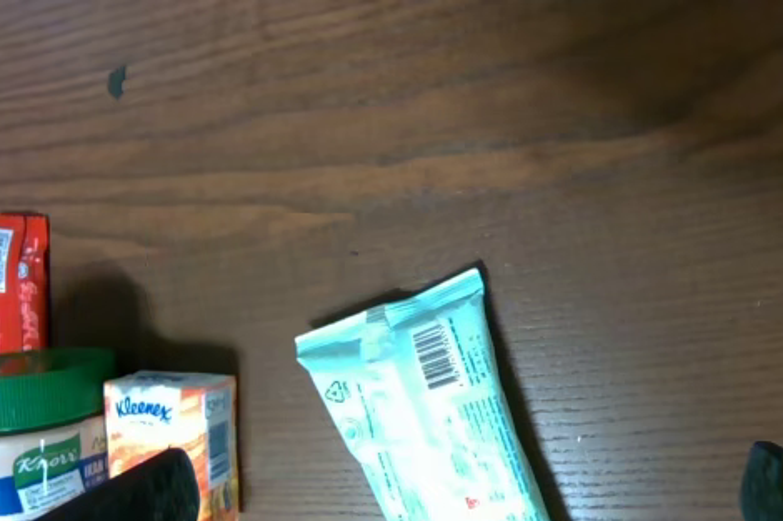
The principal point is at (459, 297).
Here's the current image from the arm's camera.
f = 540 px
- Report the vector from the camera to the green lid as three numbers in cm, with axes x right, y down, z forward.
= (-18.0, 3.9, 22.3)
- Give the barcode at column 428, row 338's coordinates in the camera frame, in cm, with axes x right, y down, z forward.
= (-1.2, 1.6, 21.5)
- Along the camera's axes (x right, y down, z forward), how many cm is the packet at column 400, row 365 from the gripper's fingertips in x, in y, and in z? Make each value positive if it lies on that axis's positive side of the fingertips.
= (-2.3, -0.8, 11.9)
